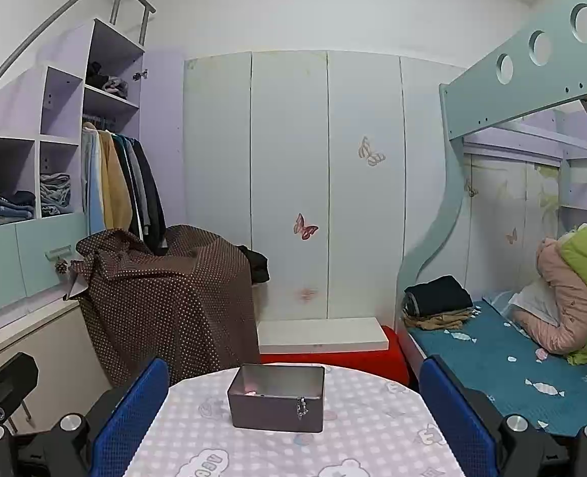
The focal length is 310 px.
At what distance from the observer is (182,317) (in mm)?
854

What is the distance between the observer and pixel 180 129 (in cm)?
149.4

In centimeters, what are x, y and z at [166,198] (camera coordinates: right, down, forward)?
(-65.4, -21.8, 152.6)

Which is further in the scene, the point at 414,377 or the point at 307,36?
the point at 307,36

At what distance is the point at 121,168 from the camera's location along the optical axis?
121.6 cm

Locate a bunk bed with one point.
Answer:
(562, 386)

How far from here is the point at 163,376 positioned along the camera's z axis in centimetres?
10.1

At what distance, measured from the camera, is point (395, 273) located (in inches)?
62.77

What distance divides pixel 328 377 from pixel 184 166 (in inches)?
53.71

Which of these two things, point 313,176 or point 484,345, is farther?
point 313,176

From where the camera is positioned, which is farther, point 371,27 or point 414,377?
point 371,27

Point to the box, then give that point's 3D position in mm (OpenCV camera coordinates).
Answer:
[277,398], at (-23, 226, 403)

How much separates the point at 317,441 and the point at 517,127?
4.651 feet

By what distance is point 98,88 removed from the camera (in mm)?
1157

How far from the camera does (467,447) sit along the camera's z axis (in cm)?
6.3

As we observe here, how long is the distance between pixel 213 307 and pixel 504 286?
1.62 metres

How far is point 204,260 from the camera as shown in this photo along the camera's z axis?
40.10 inches

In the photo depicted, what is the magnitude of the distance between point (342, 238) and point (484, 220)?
82.5cm

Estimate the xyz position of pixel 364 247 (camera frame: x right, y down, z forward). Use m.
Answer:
(0.365, 0.044, 1.589)
